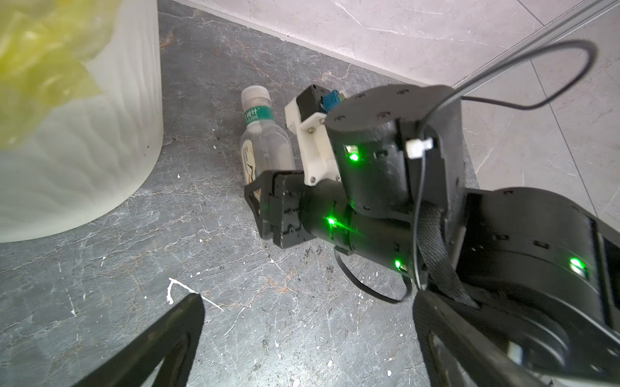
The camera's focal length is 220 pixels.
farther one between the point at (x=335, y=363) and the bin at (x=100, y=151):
the point at (x=335, y=363)
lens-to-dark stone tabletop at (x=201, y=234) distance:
10.4 inches
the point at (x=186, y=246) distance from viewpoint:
10.0 inches
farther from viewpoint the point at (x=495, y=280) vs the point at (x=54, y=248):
the point at (x=54, y=248)
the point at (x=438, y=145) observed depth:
4.0 inches
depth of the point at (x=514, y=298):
4.0 inches
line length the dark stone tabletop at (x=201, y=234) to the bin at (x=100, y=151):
5.9 inches
